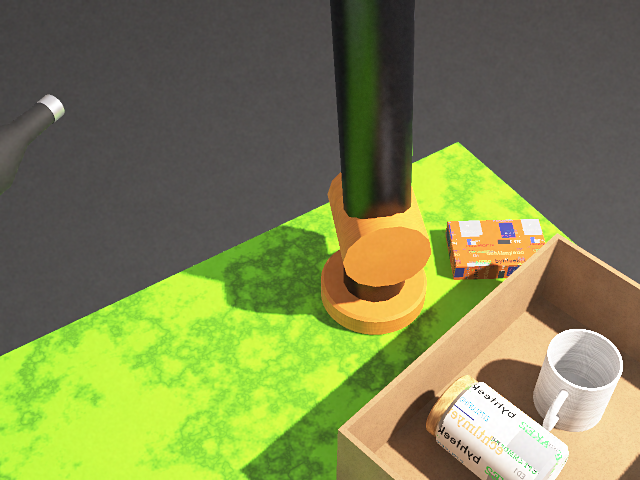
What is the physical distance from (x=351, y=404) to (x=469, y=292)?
0.799 feet

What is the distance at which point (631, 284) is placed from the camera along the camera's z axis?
1049 millimetres

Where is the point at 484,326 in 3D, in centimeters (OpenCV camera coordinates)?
(20.3, 10.7, 107.2)

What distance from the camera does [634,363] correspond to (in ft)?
3.649

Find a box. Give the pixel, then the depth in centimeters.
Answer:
[491,246], 121.1 centimeters

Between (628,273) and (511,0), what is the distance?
4.088ft

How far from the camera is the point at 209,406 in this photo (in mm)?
1073

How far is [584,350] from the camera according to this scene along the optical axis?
105.7 cm

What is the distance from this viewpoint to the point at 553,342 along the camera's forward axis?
102.2 centimetres

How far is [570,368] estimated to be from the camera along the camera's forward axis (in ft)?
3.577

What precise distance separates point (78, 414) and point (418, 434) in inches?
16.36

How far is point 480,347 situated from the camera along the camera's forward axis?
1108mm

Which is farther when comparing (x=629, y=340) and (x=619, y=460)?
(x=629, y=340)

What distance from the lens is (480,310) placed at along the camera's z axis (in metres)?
1.027

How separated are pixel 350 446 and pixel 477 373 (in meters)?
0.255

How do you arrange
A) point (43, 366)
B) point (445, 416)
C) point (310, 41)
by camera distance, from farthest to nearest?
point (310, 41) → point (43, 366) → point (445, 416)

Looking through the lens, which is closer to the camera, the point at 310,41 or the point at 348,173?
the point at 348,173

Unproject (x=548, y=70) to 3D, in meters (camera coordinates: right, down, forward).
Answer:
(0.725, -0.538, 2.754)
